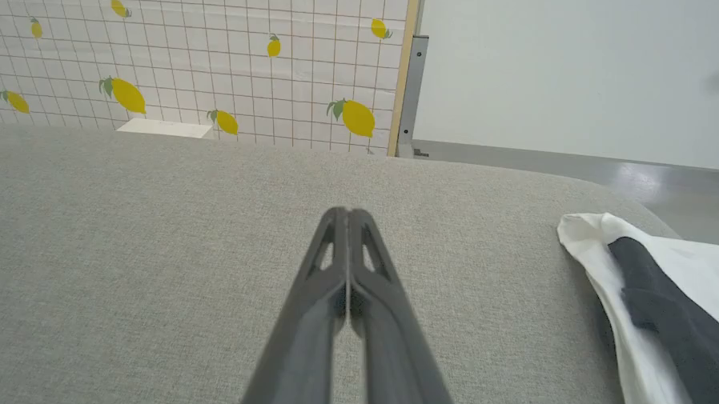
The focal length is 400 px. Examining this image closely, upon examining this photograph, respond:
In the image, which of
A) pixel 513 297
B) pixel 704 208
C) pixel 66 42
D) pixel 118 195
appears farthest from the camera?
pixel 704 208

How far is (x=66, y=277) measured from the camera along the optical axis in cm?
26.4

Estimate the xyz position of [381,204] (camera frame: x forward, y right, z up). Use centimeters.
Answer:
(37.5, 2.0, -0.3)

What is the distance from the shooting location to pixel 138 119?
99.7cm

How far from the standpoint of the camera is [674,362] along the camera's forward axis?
23.3 cm

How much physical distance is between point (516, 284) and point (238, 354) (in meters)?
0.208

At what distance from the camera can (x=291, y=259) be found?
30.0 centimetres

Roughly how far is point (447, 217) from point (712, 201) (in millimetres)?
1244

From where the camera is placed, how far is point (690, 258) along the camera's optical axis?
30.8 cm

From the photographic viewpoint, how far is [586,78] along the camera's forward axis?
1035 millimetres

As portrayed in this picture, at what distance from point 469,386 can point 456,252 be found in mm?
118

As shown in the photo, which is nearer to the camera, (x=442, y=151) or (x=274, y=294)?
(x=274, y=294)

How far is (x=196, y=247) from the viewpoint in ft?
0.983

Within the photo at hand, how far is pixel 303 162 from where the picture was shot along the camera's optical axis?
1.423 feet

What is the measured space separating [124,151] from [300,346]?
44.0cm

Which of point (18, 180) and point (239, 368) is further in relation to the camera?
point (18, 180)

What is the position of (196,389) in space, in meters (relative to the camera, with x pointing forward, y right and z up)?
(0.216, -0.090, -0.104)

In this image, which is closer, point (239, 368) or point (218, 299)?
point (239, 368)

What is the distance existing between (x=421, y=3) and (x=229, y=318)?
3.022ft

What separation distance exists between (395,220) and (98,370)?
9.59 inches

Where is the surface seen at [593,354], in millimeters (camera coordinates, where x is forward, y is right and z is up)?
(267, 151, -99)

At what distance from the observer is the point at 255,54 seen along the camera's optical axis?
2.908ft

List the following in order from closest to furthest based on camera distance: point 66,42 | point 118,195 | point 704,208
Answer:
point 118,195
point 66,42
point 704,208
